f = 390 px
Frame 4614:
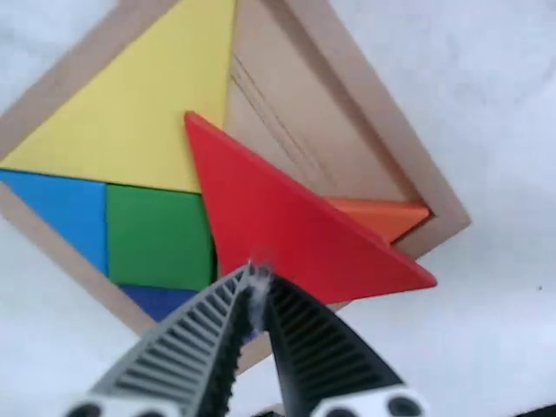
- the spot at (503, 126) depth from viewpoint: 5 inches
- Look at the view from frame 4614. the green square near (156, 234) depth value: 5 inches
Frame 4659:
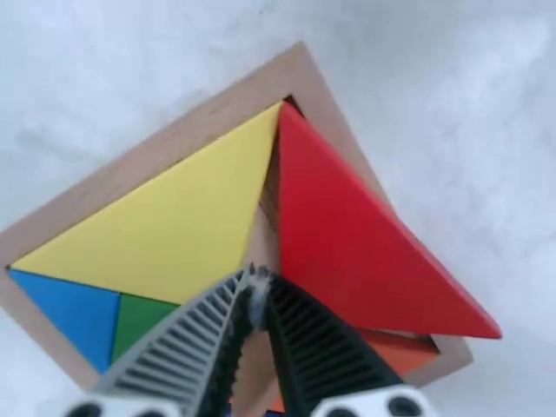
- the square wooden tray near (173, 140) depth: 5 inches
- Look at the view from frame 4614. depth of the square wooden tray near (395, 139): 5 inches
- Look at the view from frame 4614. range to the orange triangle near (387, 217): 5 inches
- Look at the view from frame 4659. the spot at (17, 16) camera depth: 4 inches
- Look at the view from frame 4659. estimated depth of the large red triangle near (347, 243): 5 inches
